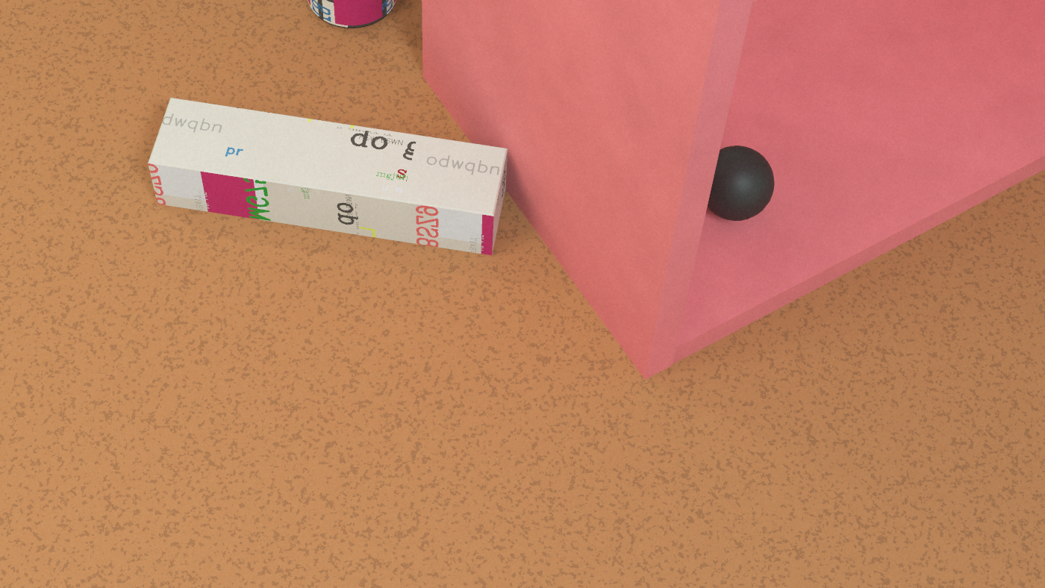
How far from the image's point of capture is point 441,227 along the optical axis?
3.031ft

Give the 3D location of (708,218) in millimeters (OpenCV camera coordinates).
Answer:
(100, -41, 938)

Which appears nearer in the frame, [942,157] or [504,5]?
[504,5]

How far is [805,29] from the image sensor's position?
101.3 cm

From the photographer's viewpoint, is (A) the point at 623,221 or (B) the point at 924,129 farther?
(B) the point at 924,129

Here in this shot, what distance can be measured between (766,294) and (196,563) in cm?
32.1

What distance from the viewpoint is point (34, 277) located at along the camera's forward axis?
920mm

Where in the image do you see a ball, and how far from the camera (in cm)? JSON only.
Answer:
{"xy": [740, 183], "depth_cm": 90.7}

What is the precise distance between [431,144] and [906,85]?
0.277m

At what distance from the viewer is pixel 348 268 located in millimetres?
932

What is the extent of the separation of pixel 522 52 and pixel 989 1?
0.331 m

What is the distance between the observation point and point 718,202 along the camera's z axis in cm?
91.4

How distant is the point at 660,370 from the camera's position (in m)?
0.905

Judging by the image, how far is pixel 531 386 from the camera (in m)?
0.897

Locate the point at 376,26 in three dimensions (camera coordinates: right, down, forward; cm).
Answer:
(-8.5, -15.7, 102.4)

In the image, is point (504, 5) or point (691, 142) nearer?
point (691, 142)

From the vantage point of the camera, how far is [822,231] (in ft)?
3.072

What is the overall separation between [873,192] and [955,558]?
0.209 m
